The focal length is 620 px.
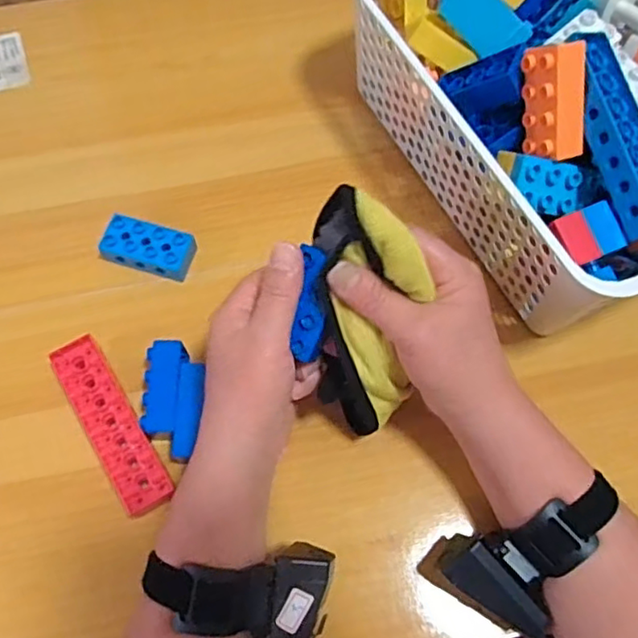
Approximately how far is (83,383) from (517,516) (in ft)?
0.970

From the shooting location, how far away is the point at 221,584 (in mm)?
329

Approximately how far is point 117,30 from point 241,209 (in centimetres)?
21.8

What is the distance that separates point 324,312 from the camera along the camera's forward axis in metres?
0.359

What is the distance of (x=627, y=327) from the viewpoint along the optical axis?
465mm

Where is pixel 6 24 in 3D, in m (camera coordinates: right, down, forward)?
(-0.274, -0.253, 0.577)

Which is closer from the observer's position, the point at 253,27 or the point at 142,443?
the point at 142,443

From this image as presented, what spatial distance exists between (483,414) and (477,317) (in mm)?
55

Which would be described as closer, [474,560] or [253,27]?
[474,560]

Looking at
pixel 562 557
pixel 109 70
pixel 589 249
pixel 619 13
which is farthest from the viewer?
pixel 109 70

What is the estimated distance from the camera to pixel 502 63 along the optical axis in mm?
413

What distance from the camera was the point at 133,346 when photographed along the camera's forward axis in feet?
1.502

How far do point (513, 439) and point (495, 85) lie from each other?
0.743 feet

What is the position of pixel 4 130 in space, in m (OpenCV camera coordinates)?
(-0.262, -0.152, 0.538)

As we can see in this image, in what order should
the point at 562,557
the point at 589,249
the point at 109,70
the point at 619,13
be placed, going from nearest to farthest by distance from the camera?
1. the point at 562,557
2. the point at 589,249
3. the point at 619,13
4. the point at 109,70

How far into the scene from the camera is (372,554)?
0.397 m

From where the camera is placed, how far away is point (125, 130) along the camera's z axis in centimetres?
55.6

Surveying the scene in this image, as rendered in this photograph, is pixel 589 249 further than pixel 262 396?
Yes

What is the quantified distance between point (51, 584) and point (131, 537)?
0.193ft

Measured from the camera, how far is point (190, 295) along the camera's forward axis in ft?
1.558

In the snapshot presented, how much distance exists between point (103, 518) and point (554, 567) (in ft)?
0.946

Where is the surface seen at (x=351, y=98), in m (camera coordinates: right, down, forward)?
(0.028, -0.180, 0.542)

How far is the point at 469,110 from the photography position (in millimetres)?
428
